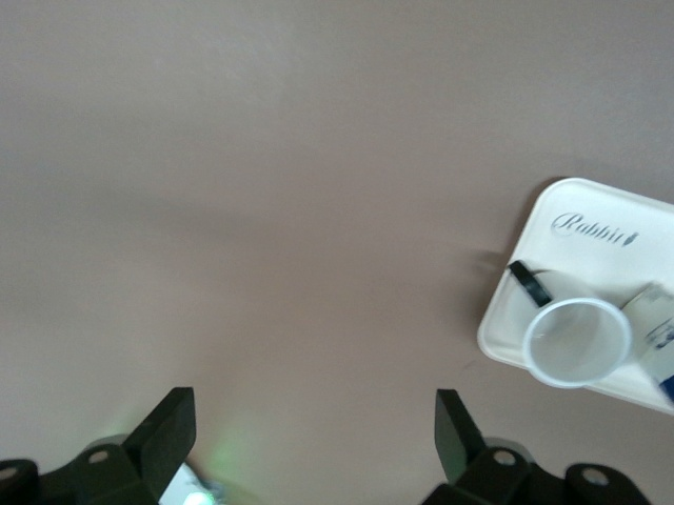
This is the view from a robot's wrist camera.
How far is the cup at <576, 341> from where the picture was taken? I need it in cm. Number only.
43.6

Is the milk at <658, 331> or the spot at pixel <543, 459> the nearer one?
milk at <658, 331>

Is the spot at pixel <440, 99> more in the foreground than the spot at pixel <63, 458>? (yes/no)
Yes

